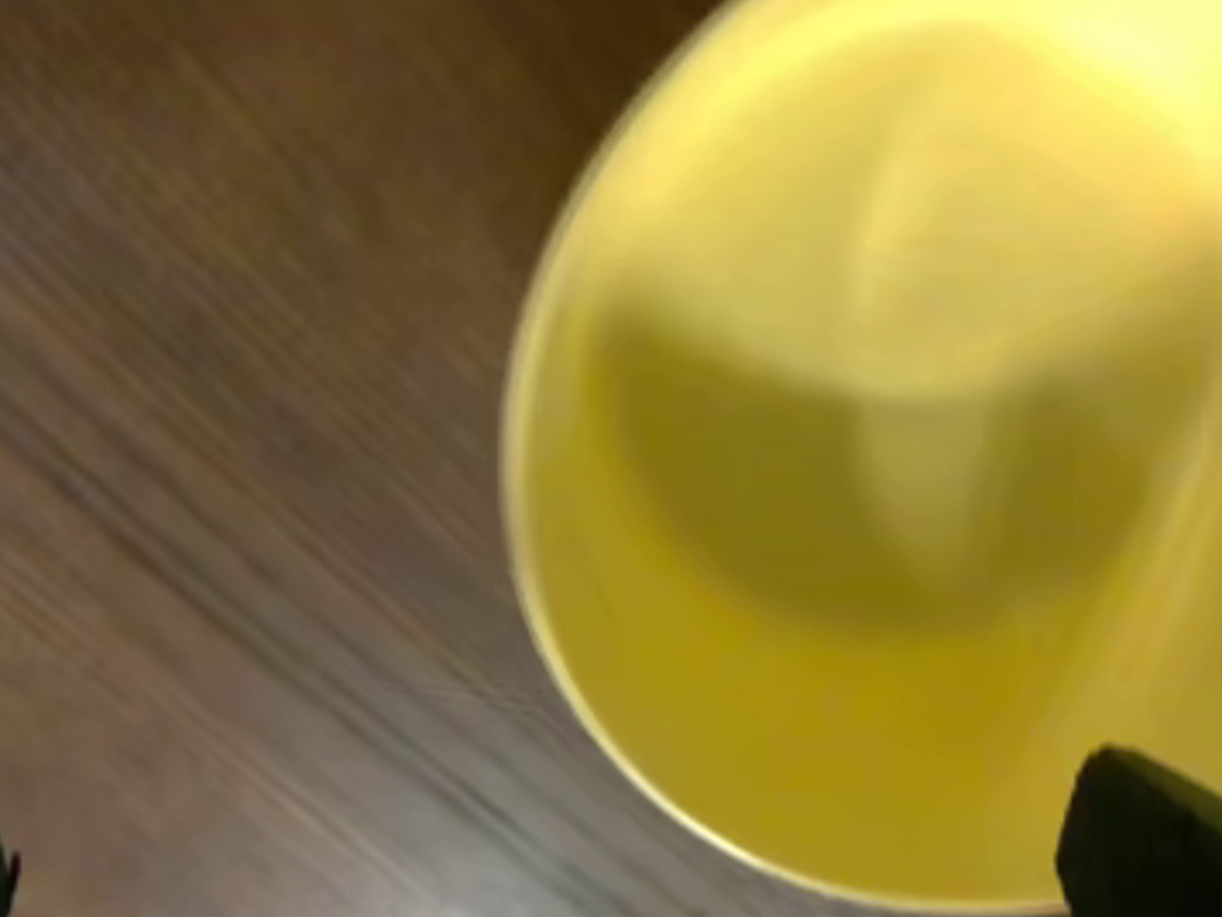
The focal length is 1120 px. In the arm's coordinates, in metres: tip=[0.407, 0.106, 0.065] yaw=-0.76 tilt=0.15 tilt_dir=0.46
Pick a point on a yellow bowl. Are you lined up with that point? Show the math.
Yellow bowl: pixel (1072, 413)
Spot straight below the gripper: (525, 647)
Offset right in the picture ≈ 0.081 m
Offset up in the picture ≈ 0.014 m
Picture right, in the arm's axes = (cos(yaw), sin(yaw)) = (cos(-0.76), sin(-0.76)) = (0.725, -0.689)
Picture up, in the arm's axes = (-sin(yaw), cos(yaw)) = (0.689, 0.725)
Move = offset right × picture right + offset up × picture up = 0.081 × (0.725, -0.689) + 0.014 × (0.689, 0.725) = (0.068, -0.046) m
Target = tip + move = (0.407, 0.106) + (0.068, -0.046) = (0.475, 0.060) m
Length of the move = √(0.068² + (-0.046)²) = 0.082 m
Lined up (within 0.02 m)? 0.082 ≥ 0.02, so no
